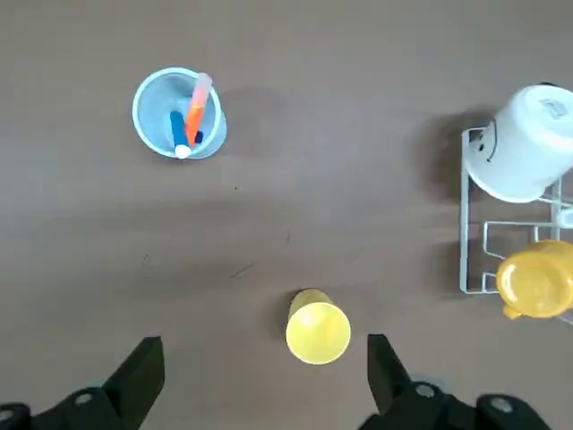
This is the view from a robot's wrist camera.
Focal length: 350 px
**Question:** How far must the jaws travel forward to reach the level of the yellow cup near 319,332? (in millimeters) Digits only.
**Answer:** 257

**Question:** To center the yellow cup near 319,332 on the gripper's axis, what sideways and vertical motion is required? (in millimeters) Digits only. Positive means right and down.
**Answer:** (46, 118)

